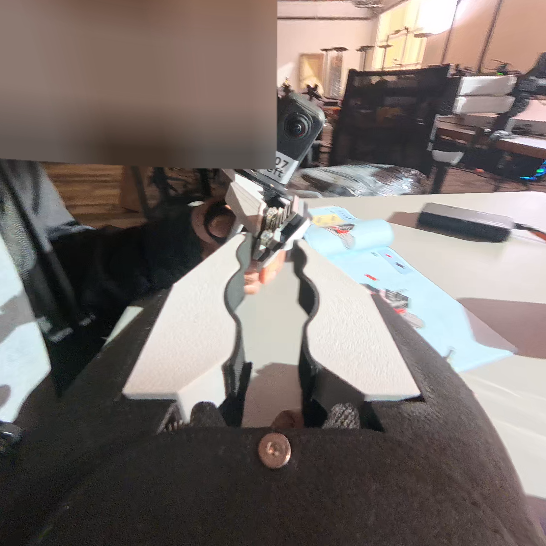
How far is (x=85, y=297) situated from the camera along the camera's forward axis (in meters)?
0.314

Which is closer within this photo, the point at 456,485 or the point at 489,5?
the point at 456,485

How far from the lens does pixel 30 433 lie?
218mm

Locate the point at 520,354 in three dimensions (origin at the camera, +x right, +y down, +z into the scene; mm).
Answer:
(223, 72, 245)

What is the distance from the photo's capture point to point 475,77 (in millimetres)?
944

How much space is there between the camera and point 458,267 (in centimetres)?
35.7

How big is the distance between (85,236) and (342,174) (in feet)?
3.069

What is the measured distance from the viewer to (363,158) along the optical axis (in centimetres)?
132.2

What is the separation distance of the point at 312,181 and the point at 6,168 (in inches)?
36.62

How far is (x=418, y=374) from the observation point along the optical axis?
2.76 inches

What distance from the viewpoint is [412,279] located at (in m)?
0.338

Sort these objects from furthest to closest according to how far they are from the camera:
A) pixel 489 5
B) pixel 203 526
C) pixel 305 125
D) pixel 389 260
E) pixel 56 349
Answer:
1. pixel 489 5
2. pixel 389 260
3. pixel 56 349
4. pixel 305 125
5. pixel 203 526

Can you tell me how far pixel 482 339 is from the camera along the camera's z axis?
259mm

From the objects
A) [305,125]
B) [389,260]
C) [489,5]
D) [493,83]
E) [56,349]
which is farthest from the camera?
[489,5]

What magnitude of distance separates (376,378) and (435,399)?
14mm

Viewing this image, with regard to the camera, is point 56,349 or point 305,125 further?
point 56,349

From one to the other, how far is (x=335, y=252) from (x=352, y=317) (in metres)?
0.296

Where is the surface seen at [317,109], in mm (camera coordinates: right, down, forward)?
(43, -154, 249)

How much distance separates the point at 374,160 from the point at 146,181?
1963mm

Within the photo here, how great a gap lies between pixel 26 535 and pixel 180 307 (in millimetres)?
54

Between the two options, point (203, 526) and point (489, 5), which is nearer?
point (203, 526)

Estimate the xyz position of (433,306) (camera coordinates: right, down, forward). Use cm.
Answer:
(17.7, 3.6, 29.7)

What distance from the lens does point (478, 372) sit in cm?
23.1
